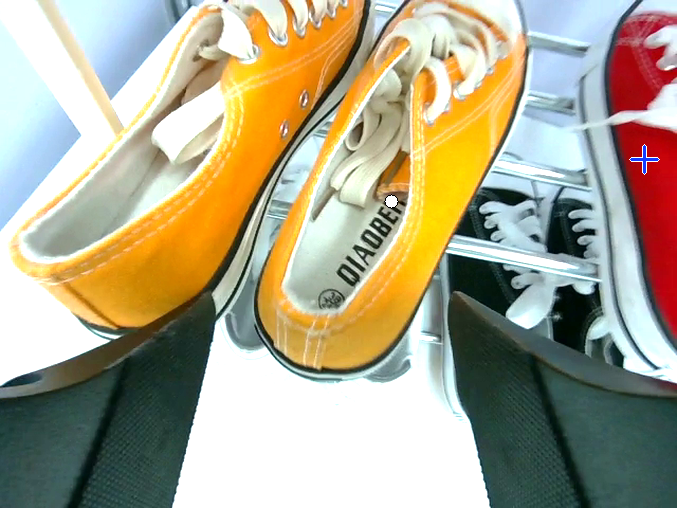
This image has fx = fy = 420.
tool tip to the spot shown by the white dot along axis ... 43 millimeters
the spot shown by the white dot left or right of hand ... right
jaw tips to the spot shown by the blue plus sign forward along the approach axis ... 77 millimeters
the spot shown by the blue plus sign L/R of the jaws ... right
